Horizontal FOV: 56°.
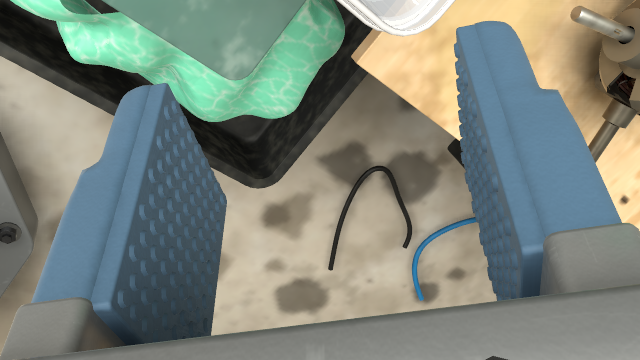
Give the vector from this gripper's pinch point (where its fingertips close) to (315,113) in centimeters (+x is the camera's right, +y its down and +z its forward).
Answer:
(-0.6, -5.7, 49.5)

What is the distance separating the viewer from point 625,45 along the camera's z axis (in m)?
0.32

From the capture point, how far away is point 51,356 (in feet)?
0.24

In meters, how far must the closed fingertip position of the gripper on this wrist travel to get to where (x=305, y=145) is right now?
0.50

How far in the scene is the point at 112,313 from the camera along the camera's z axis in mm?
88

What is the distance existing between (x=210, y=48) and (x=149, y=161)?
125 mm

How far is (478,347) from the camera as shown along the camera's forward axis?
63 millimetres

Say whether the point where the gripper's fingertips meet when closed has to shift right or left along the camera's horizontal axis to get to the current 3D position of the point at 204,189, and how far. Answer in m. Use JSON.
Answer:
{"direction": "left", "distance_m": 0.027}

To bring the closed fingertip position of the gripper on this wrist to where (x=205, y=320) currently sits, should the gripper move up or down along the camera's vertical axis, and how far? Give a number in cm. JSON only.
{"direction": "down", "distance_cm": 4.0}

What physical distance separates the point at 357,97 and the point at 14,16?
367 mm

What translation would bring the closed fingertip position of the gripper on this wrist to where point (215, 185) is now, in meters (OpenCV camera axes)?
(-0.026, 0.013, 0.009)

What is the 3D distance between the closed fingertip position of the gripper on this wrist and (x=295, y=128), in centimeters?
51.6

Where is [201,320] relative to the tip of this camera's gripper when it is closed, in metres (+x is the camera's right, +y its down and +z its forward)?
(-0.024, 0.039, -0.013)

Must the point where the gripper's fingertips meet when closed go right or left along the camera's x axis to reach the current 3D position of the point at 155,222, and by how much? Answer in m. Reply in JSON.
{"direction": "left", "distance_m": 0.030}

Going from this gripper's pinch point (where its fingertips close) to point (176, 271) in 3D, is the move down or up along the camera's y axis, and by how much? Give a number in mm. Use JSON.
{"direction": "down", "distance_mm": 29}

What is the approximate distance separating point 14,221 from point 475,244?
619 mm

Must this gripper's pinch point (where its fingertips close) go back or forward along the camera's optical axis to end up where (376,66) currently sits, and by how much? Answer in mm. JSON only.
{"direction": "forward", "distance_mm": 206}

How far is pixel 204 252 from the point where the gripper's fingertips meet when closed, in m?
0.04

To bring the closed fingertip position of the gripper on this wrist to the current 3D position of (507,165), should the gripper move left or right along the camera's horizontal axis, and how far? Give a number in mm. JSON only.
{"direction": "right", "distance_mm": 26}

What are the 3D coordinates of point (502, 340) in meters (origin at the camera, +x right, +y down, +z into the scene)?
(0.019, 0.017, 0.063)
